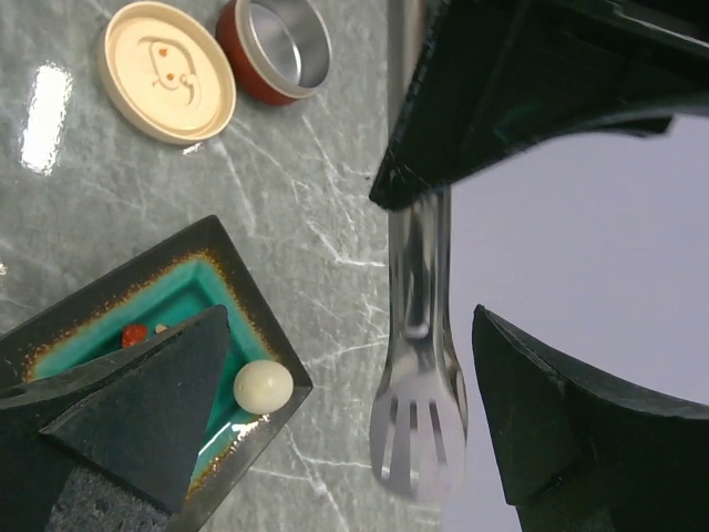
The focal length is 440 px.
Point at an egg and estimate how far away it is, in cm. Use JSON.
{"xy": [264, 381], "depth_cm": 38.1}
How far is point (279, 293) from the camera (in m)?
0.466
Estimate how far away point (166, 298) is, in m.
0.360
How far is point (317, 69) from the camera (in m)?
0.479
